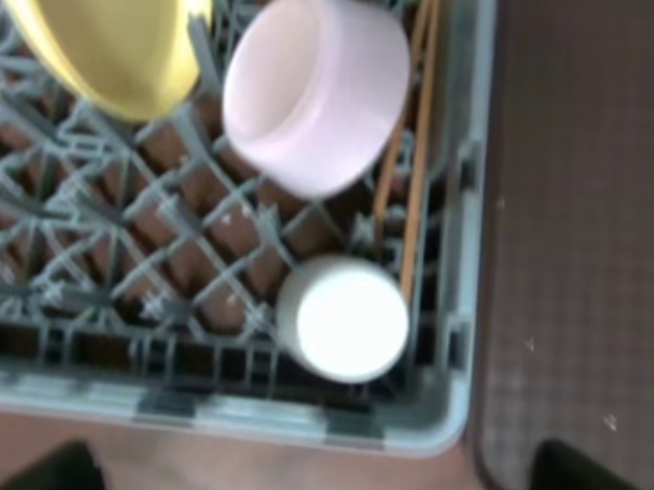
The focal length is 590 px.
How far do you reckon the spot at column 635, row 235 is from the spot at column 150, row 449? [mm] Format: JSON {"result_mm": 364}
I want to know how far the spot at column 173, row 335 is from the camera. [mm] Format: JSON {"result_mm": 378}
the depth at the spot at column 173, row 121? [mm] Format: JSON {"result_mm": 404}
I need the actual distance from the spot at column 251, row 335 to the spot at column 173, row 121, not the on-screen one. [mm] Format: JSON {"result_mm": 157}
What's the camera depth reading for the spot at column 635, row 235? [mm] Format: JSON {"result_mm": 417}
